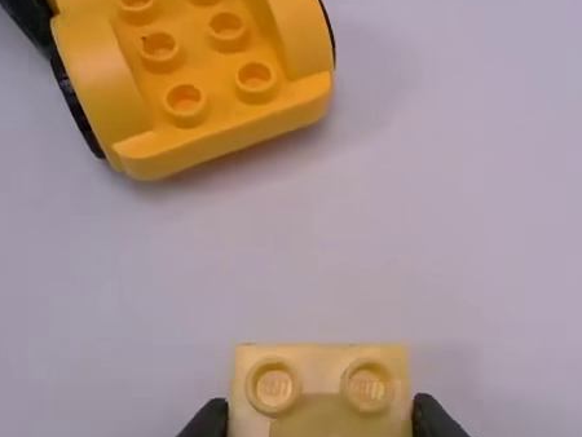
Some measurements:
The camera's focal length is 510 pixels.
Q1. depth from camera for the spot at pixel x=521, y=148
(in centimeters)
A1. approx. 13.4 cm

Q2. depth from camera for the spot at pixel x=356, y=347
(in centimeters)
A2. approx. 9.1 cm

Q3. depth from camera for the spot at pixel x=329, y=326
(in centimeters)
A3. approx. 11.3 cm

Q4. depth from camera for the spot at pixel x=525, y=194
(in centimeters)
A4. approx. 12.8 cm

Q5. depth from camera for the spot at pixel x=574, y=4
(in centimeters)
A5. approx. 15.7 cm

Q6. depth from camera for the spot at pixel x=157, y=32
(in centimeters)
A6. approx. 11.7 cm

